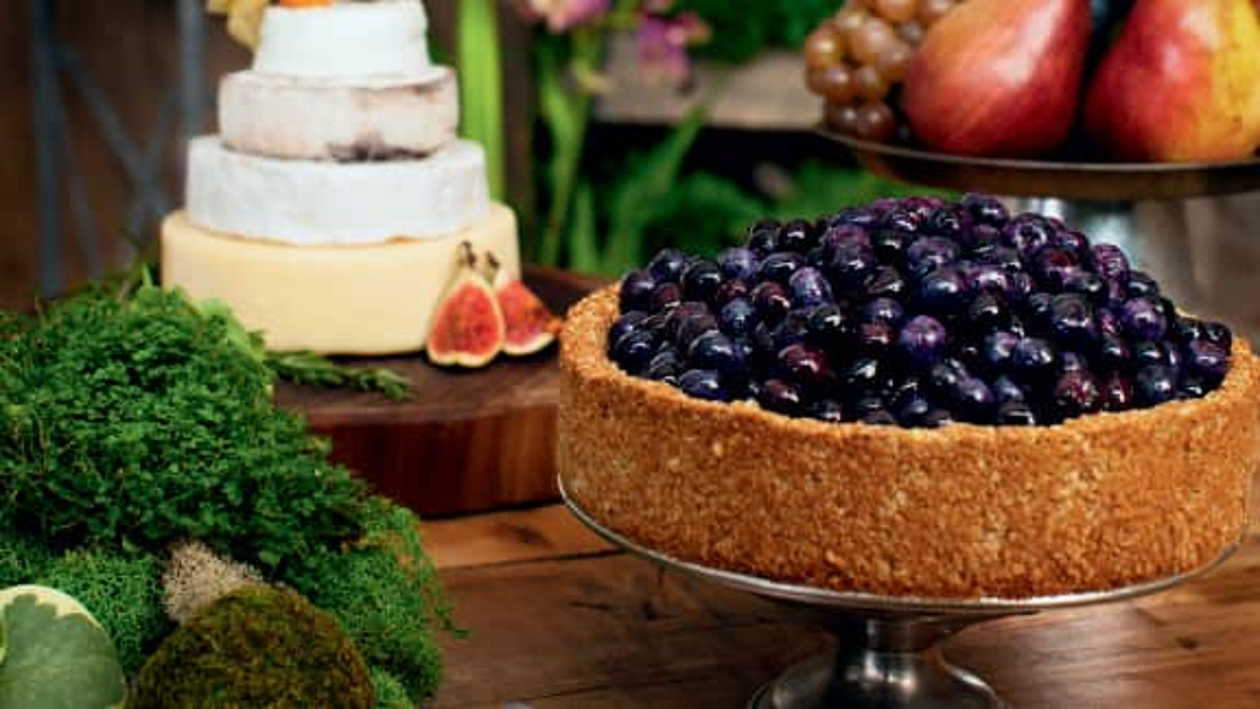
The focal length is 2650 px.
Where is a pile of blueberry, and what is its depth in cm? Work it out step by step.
Pixel: (915, 322)
Endpoints: (622, 309), (1230, 335)
Size in the image = √((1230 - 622)² + (335 - 309)²) = 609 px
Real size ≈ 21.3 cm
Depth = focal length × real size / size in the image = 2650 × 21.3 / 609 = 92.7 cm
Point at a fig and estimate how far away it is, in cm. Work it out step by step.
Pixel: (467, 318)
Endpoints: (462, 366), (471, 246)
Size in the image = √((471 - 462)² + (366 - 246)²) = 120 px
Real size ≈ 6.0 cm
Depth = focal length × real size / size in the image = 2650 × 6.0 / 120 = 132.5 cm
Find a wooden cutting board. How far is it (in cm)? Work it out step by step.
Pixel: (453, 423)
Endpoints: (333, 458), (558, 390)
Size in the image = √((558 - 333)² + (458 - 390)²) = 235 px
Real size ≈ 11.0 cm
Depth = focal length × real size / size in the image = 2650 × 11.0 / 235 = 124.0 cm
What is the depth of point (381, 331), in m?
1.341
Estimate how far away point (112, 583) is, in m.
0.963
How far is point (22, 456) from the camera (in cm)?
97.4
